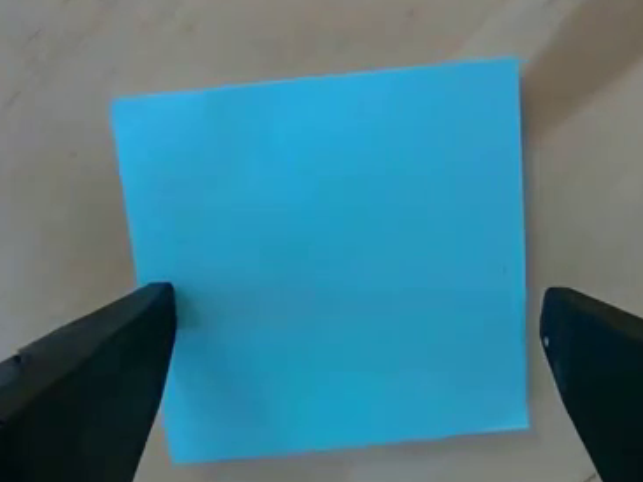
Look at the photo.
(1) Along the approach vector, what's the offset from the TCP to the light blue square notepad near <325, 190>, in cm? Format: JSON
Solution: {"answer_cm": 0.9}
